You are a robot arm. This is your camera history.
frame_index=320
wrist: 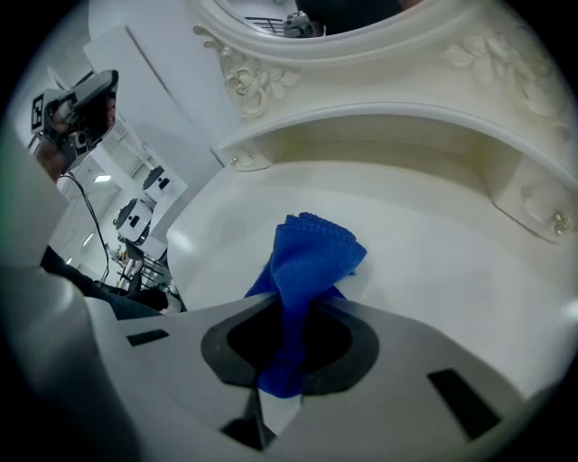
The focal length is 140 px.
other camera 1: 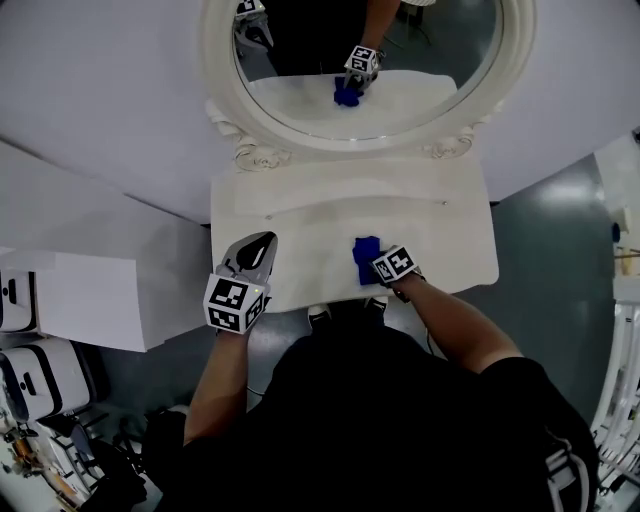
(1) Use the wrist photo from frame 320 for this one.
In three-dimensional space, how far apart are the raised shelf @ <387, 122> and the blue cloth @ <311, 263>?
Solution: 9.8 inches
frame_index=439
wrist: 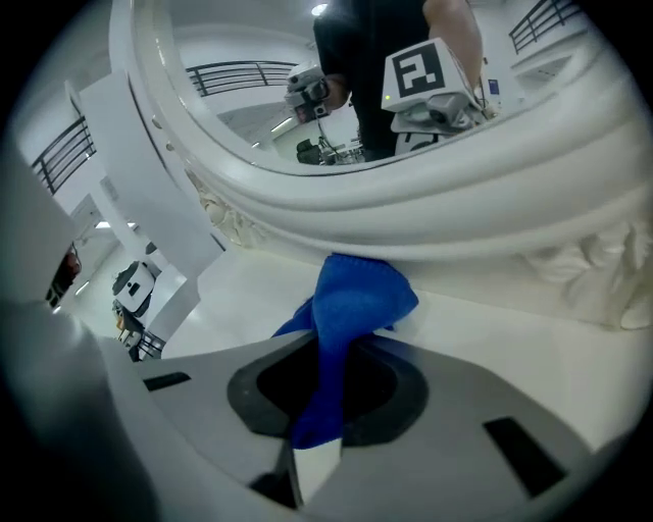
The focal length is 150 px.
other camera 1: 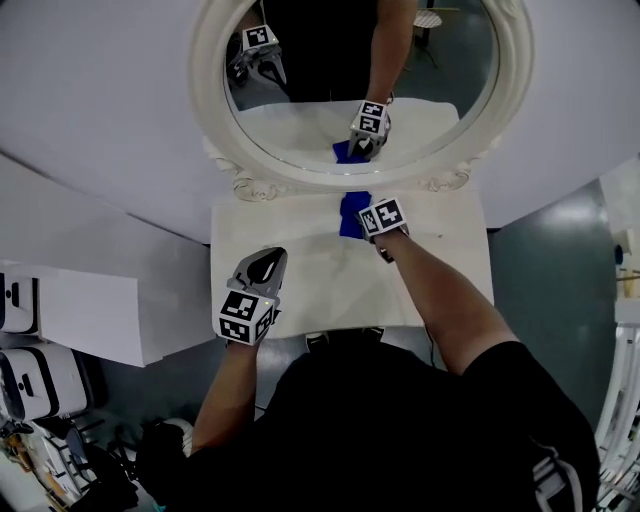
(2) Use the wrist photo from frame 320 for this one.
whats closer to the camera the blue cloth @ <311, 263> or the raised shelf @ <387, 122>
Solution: The blue cloth
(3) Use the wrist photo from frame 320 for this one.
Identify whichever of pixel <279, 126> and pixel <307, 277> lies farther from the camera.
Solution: Pixel <279, 126>
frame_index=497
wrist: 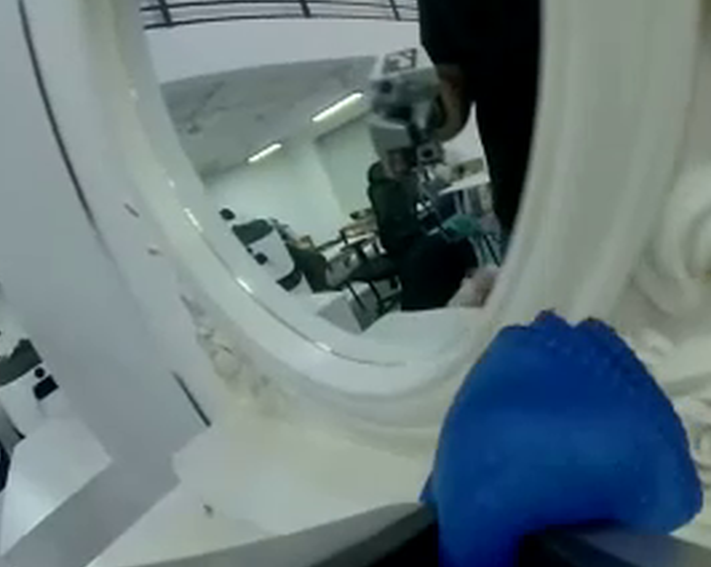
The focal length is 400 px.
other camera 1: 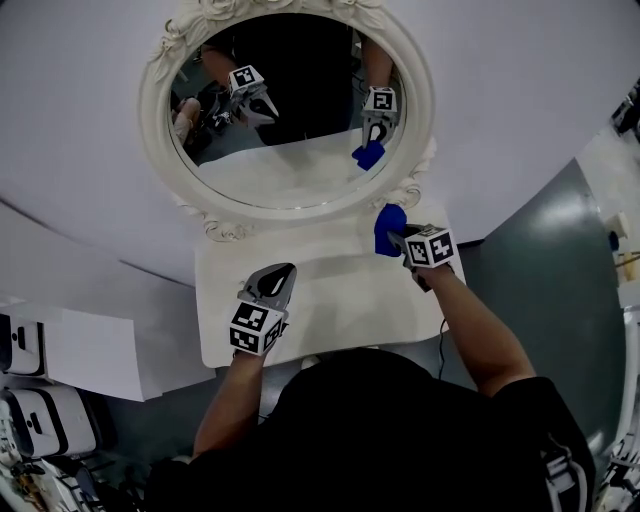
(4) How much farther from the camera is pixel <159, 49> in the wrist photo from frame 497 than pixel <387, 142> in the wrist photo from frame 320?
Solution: 113.9 inches
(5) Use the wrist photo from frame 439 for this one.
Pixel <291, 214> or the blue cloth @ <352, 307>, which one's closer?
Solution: The blue cloth @ <352, 307>
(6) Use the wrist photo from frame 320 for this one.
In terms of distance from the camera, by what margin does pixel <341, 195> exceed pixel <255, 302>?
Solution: 3.4 inches
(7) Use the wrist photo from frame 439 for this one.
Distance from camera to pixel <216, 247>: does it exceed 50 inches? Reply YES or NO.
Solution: NO
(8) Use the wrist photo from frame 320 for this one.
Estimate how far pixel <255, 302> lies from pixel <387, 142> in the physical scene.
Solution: 11.7 inches
